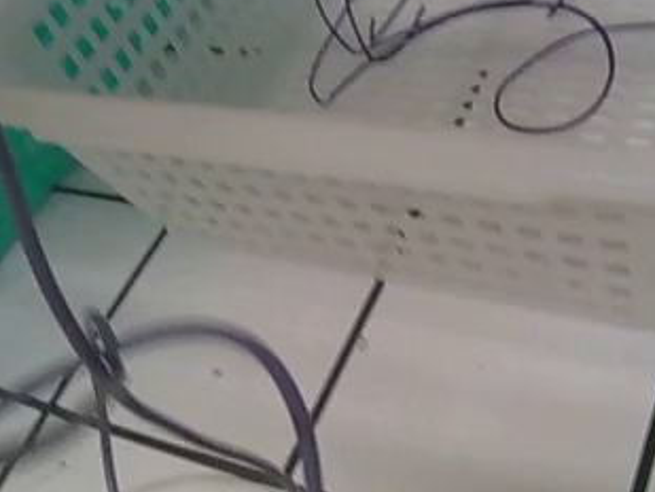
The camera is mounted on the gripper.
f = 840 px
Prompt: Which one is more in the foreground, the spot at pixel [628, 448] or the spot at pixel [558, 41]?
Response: The spot at pixel [628, 448].

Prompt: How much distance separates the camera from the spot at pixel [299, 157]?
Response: About 7.6in.

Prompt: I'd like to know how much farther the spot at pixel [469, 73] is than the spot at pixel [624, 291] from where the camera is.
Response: About 4.8in.

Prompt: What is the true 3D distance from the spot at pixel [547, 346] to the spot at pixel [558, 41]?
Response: About 5.6in.

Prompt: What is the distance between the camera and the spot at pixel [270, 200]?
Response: About 10.0in.

